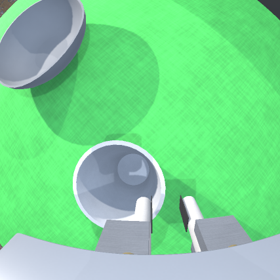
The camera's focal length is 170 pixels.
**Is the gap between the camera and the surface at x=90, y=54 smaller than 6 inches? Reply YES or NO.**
NO.

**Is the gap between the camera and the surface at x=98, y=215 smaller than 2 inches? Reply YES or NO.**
NO.

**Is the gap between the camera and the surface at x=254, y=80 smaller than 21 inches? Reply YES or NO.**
YES.

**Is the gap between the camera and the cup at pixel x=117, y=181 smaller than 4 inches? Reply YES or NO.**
NO.

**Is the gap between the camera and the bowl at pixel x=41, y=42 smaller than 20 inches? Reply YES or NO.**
YES.

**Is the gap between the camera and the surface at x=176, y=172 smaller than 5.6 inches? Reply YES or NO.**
NO.

